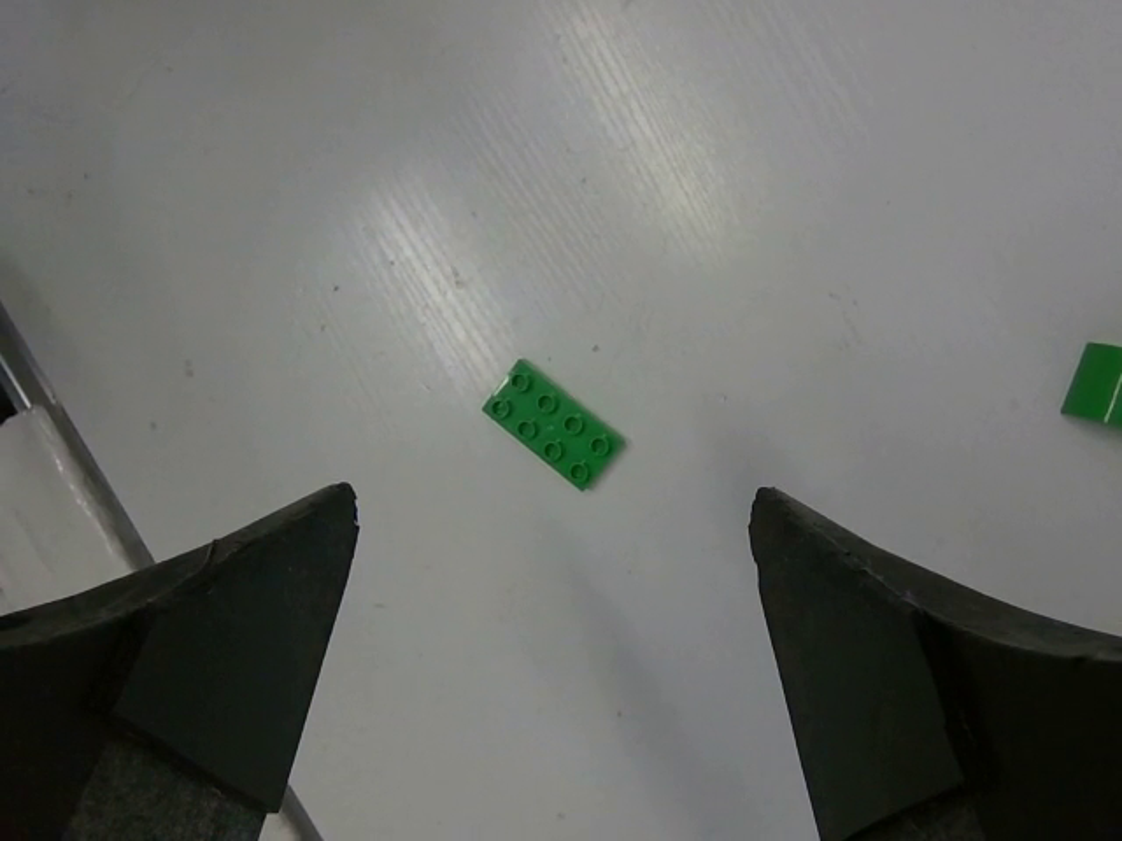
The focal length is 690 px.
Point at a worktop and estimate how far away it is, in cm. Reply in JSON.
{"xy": [702, 211], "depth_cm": 31.2}
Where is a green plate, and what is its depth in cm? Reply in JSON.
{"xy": [553, 426], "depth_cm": 32.9}
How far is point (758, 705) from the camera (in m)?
0.334
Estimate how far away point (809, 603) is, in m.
0.110
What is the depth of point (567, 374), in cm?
33.2
